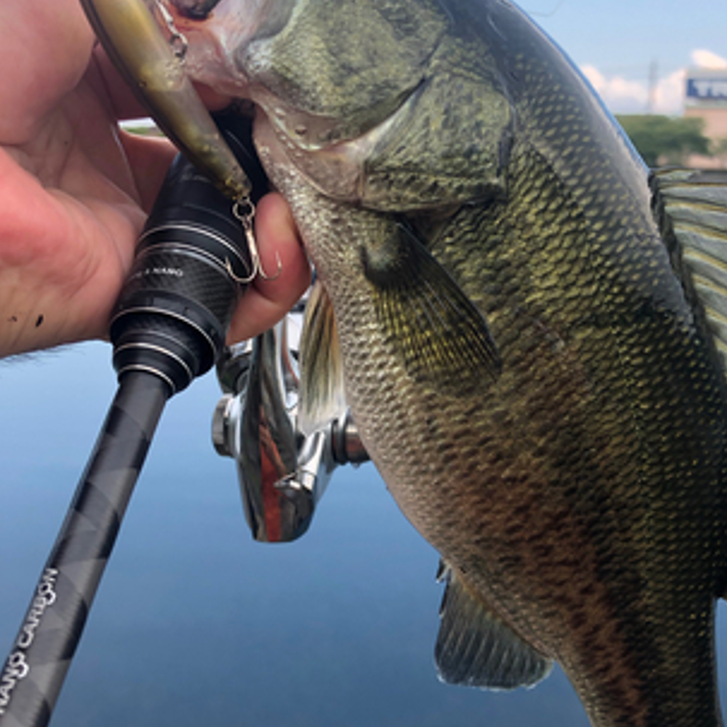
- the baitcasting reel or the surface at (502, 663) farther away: The baitcasting reel.
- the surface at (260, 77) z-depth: 20.2 centimeters.
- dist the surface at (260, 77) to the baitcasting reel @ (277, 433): 13.6 centimeters.
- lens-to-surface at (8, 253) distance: 20.8 centimeters.
